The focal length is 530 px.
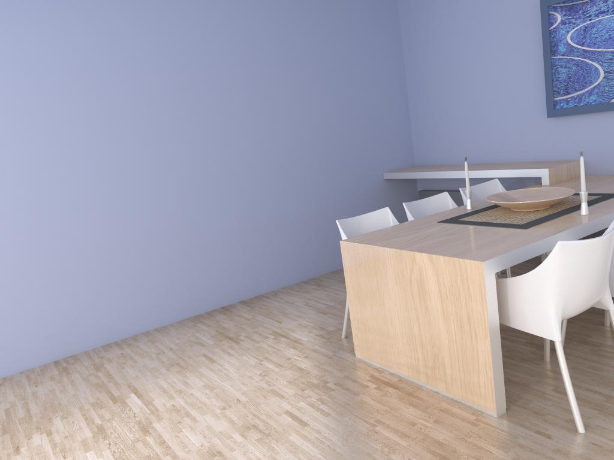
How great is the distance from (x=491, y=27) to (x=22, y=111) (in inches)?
149

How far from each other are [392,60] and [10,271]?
394 cm

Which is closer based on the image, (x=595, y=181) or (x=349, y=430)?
(x=349, y=430)

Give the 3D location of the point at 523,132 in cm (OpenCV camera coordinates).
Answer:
(185, -84, 454)

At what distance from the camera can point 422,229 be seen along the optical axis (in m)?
3.06

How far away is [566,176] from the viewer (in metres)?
4.06

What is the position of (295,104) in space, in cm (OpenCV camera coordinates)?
(-11, -114, 482)

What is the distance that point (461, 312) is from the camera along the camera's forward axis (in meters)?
2.39

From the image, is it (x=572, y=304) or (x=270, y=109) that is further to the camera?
(x=270, y=109)

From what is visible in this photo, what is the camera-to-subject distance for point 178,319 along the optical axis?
435 centimetres

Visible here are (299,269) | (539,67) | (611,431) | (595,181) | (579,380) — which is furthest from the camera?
(299,269)

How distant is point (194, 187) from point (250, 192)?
1.67 ft

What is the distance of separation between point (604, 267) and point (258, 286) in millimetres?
3033

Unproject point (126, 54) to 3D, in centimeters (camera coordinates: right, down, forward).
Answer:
(-135, -132, 398)

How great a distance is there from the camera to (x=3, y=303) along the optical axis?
3.65 meters

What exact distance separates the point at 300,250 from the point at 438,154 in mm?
1742

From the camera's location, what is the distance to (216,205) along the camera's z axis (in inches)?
176

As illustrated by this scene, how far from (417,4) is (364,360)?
3.69m

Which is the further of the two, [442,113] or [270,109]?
[442,113]

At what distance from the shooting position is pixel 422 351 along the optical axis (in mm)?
2675

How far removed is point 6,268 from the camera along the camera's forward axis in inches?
144

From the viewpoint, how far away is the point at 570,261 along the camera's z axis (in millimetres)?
2134

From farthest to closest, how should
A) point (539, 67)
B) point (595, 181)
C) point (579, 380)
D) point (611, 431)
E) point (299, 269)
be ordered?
point (299, 269), point (539, 67), point (595, 181), point (579, 380), point (611, 431)
